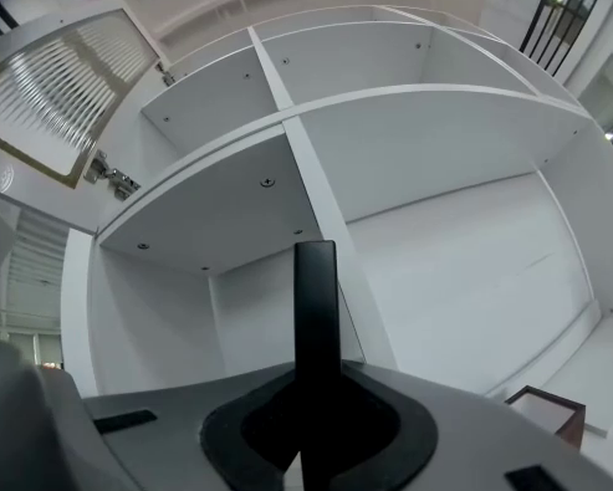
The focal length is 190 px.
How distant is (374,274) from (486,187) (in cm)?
36.2

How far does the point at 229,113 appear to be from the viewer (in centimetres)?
39.6

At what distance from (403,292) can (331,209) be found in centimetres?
26.7

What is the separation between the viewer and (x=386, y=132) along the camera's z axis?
0.182m

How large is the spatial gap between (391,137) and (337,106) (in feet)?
0.264

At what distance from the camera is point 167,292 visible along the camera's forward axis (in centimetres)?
25.5

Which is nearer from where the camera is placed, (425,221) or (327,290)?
(327,290)

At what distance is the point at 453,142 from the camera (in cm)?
20.7

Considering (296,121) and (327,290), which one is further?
(296,121)

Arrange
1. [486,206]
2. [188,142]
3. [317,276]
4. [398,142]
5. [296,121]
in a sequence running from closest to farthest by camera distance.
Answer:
[317,276] < [296,121] < [398,142] < [486,206] < [188,142]

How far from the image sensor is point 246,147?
15.1 cm

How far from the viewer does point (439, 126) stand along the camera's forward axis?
0.588 feet

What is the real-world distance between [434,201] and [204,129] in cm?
55.7

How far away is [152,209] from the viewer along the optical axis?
169mm

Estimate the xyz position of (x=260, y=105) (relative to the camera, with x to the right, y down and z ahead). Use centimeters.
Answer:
(-11.3, -33.5, 39.9)

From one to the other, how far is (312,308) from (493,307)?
40.1 cm

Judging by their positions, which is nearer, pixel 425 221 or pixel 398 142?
pixel 398 142

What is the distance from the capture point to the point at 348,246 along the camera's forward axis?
10.2 centimetres

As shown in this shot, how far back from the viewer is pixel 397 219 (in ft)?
1.143

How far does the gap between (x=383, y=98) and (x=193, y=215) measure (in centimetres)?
22.8

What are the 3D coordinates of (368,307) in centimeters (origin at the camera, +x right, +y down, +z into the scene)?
(3.2, 3.2, 8.9)

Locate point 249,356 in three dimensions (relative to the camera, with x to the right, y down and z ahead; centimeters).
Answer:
(-11.3, 20.7, 31.5)

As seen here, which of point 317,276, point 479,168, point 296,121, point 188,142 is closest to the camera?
point 317,276
